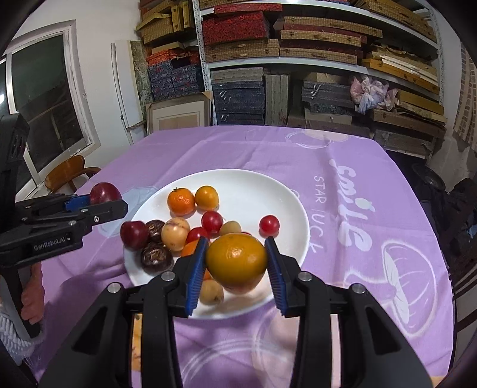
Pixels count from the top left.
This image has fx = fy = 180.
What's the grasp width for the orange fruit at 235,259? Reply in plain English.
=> Looks like 37mm.
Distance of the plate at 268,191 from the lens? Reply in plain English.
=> It's about 292mm away.
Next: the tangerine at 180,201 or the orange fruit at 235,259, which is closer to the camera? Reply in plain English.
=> The orange fruit is nearer the lens.
